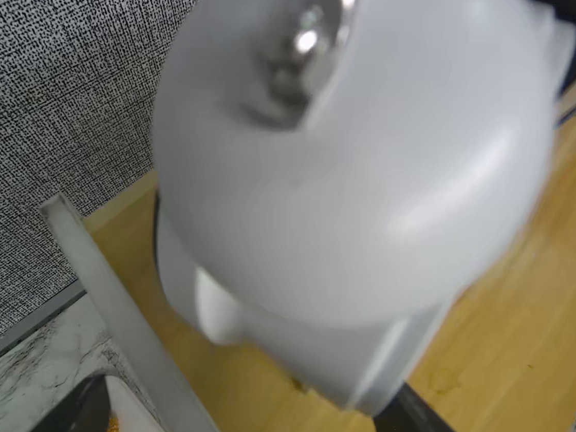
Weighing the spot at column 544, row 245 against the spot at column 499, row 399 for camera distance, the nearer is the spot at column 499, row 399.
The distance from the camera to the spot at column 67, row 368 exceeds that to the spot at column 60, row 221 by 27.3 centimetres.
The spot at column 447, row 336 appears at a camera distance of 14.3 centimetres.
